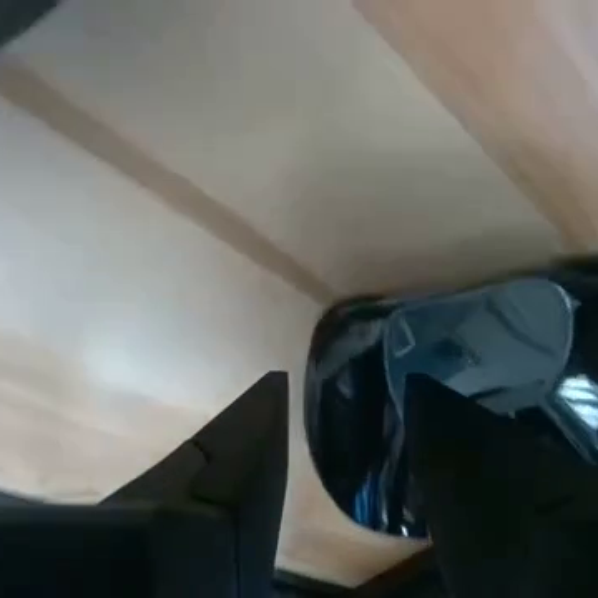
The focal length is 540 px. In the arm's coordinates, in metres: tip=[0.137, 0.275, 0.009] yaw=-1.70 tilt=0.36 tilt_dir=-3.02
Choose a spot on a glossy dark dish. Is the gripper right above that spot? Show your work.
Glossy dark dish: pixel (529, 374)
Going straight down, the gripper lands at: (348, 394)
Gap right in the picture ≈ 0.028 m
Gap up in the picture ≈ 0.015 m
Picture right, in the arm's axes = (cos(yaw), sin(yaw)) = (cos(-1.70), sin(-1.70)) = (-0.129, -0.992)
Picture up, in the arm's axes = (-sin(yaw), cos(yaw)) = (0.992, -0.129)
Move = gap right · picture right + gap up · picture up = 0.028 · (-0.129, -0.992) + 0.015 · (0.992, -0.129) = (0.011, -0.030) m
New position = tip + move = (0.137, 0.275) + (0.011, -0.030) = (0.148, 0.245) m
Distance to move = √(0.011² + (-0.030)²) = 0.032 m
Lined up (within 0.02 m)? 0.032 ≥ 0.02, so no
